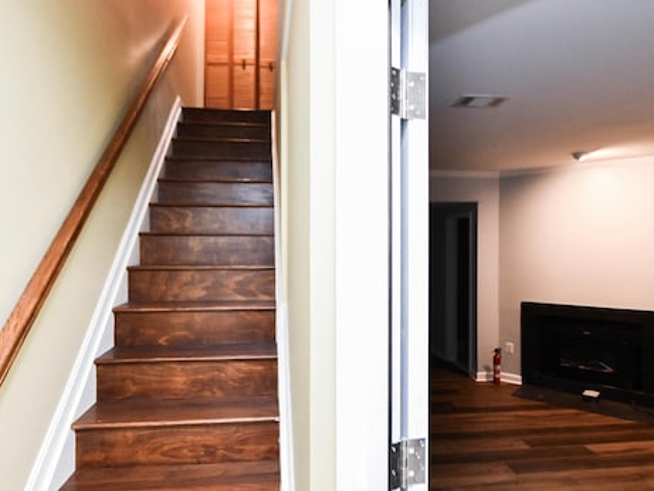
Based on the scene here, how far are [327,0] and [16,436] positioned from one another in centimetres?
155

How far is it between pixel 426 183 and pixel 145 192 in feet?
7.37

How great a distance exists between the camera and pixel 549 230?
16.2 ft

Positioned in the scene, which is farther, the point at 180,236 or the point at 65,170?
the point at 180,236

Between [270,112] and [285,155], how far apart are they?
214 centimetres

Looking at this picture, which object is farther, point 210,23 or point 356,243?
point 210,23

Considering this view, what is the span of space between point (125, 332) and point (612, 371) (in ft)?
14.7

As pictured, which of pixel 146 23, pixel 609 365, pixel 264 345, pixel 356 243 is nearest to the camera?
pixel 356 243

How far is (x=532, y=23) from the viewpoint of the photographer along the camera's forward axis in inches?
66.9

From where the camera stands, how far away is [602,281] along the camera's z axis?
4.61m

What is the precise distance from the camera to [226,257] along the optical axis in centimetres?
273

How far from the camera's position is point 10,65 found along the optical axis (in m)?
1.47

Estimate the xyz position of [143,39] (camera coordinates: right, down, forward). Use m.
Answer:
(-1.13, -1.28, 2.94)

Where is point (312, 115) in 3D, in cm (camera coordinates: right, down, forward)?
(-3, -28, 104)

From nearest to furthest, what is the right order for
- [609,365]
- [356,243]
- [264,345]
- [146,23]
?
[356,243] → [264,345] → [146,23] → [609,365]

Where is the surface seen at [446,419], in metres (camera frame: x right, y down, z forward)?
(1.03, 1.51, 4.04)

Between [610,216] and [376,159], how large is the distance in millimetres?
4458

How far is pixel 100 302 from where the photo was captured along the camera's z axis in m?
2.15

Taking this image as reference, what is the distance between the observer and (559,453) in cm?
335

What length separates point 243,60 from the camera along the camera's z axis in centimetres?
545

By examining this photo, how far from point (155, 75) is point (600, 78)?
7.86 ft

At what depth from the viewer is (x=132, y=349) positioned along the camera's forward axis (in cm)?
220

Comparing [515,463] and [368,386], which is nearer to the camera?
[368,386]
